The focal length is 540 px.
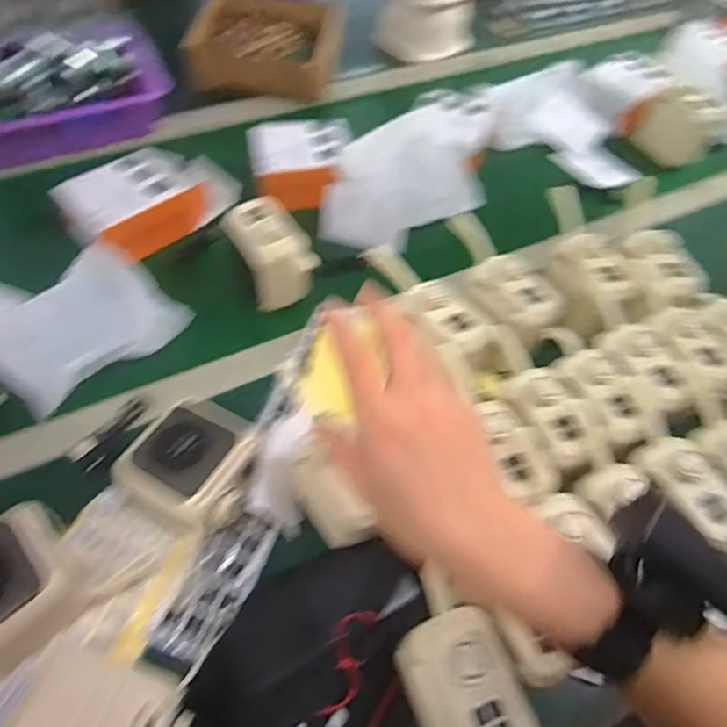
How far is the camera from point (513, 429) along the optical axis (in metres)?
0.42

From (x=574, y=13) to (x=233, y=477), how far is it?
3.810ft

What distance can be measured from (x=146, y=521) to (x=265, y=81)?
2.297ft

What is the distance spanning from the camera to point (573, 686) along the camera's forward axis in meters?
0.42

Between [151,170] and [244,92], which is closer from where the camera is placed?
[151,170]

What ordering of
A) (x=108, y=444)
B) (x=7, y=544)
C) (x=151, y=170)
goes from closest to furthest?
(x=7, y=544) → (x=108, y=444) → (x=151, y=170)

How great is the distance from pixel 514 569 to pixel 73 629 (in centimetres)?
33.8

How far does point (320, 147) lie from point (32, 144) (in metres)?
0.38

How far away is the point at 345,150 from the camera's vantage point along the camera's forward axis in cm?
66.1

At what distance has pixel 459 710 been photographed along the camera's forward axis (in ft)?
1.06

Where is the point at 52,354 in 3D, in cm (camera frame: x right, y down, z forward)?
(-29.6, -0.9, 51.6)

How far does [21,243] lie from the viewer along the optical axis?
740 mm

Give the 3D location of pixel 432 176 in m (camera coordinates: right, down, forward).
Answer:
(0.088, -0.240, 0.694)

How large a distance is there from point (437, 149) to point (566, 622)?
0.61 meters

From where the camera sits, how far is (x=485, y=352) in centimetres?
52.1

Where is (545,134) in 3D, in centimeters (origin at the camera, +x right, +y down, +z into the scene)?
(27.9, -35.0, 83.0)

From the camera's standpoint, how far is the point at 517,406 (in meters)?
0.46

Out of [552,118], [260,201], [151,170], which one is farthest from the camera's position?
[552,118]

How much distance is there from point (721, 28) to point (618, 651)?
114.0 centimetres

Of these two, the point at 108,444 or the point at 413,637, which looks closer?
the point at 413,637

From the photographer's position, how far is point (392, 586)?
391mm

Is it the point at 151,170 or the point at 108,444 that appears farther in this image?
the point at 151,170

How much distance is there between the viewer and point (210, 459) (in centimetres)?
43.2
